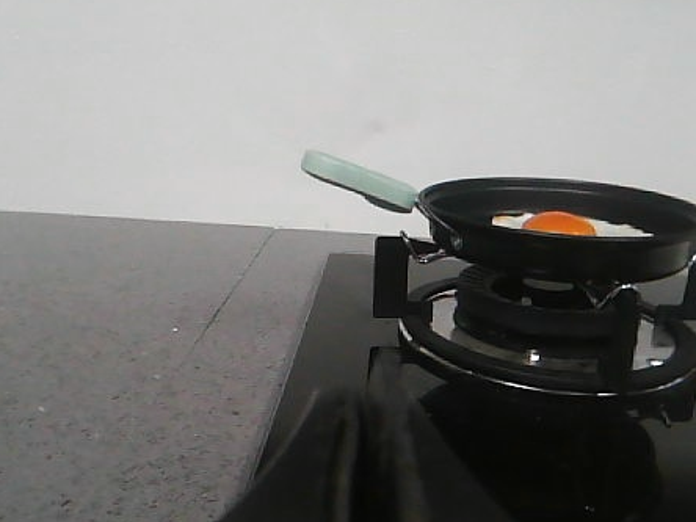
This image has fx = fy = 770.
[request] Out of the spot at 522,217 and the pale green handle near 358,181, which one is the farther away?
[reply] the spot at 522,217
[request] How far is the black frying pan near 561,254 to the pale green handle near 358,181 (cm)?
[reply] 10.6 cm
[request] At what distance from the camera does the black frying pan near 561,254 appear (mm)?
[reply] 373 mm
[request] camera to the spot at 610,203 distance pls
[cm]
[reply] 50.0 cm
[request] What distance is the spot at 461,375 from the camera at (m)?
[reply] 0.404 m
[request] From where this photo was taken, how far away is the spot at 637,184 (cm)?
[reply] 71.8 cm
